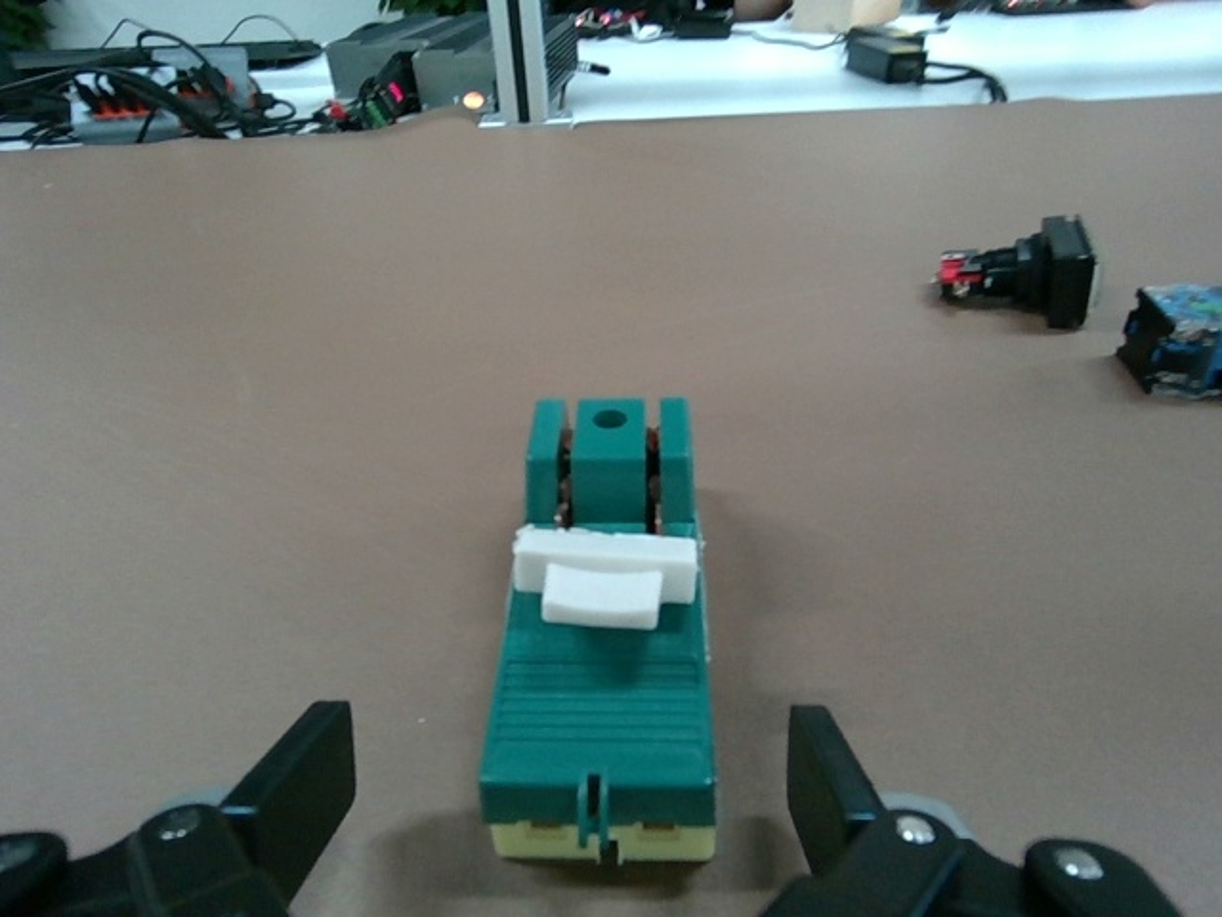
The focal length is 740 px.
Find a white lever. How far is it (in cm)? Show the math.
Location: (604, 577)
Edges: (543, 593), (661, 602)
Size in pixels = sqrt((661 - 543)^2 + (602 - 593)^2) = 118 px
Real size: about 2.3 cm
Distance = focal length * real size / size in pixels = 740 * 2.3 / 118 = 14.4 cm
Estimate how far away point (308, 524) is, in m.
0.24
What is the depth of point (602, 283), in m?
0.38
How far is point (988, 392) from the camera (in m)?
0.28
